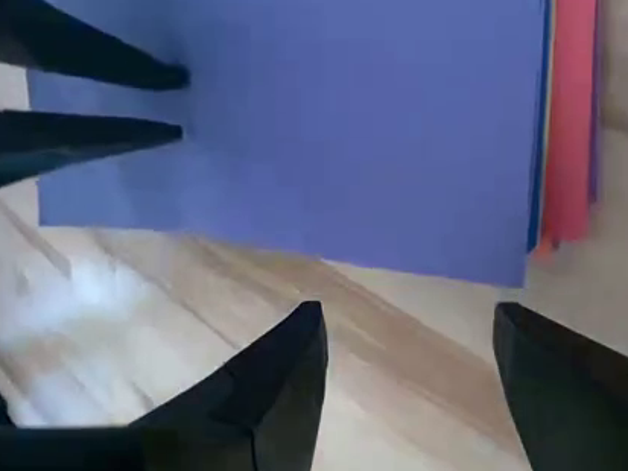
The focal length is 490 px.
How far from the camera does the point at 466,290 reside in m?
0.131

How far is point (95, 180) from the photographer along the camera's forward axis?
0.775 feet

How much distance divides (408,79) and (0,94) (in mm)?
287

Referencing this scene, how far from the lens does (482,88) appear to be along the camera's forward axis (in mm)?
111

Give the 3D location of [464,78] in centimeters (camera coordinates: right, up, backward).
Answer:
(3.6, 3.7, -11.4)

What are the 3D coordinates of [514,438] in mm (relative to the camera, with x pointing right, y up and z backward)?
(56, -57, -130)

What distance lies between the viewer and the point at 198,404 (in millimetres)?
63

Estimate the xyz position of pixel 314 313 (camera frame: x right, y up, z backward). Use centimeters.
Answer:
(0.0, -1.5, -9.8)

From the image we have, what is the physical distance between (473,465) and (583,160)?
0.095 meters

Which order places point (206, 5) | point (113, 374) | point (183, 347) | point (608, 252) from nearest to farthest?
point (608, 252) < point (206, 5) < point (183, 347) < point (113, 374)

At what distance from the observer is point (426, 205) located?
0.128 meters

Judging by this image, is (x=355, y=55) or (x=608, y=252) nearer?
(x=608, y=252)

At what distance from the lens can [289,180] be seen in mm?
163

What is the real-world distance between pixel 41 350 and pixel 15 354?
5.7 centimetres

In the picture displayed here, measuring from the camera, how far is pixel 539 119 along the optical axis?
10.3 centimetres

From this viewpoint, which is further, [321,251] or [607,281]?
[321,251]

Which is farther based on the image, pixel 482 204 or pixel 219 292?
pixel 219 292

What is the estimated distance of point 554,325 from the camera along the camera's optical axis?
87mm

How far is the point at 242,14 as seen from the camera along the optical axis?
165 mm

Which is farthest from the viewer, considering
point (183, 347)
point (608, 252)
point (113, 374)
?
point (113, 374)

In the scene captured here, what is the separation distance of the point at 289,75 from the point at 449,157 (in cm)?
6.1

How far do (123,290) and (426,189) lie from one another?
0.638 ft

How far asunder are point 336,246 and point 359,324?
2.7 cm
